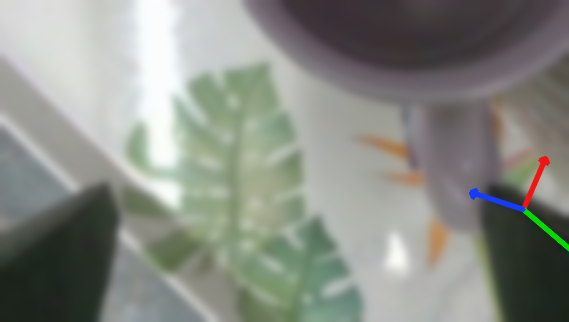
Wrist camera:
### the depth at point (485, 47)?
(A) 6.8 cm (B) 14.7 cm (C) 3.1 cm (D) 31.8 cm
(B) 14.7 cm

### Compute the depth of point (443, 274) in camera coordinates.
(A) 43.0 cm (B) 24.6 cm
(B) 24.6 cm

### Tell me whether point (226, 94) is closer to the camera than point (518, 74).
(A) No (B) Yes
(A) No

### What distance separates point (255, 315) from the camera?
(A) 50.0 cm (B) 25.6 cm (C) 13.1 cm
(B) 25.6 cm

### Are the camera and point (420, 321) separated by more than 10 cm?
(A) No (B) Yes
(B) Yes

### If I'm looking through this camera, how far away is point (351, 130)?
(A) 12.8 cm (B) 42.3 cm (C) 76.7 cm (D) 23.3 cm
(D) 23.3 cm

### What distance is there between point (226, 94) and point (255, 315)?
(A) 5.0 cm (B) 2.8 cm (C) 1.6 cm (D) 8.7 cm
(D) 8.7 cm

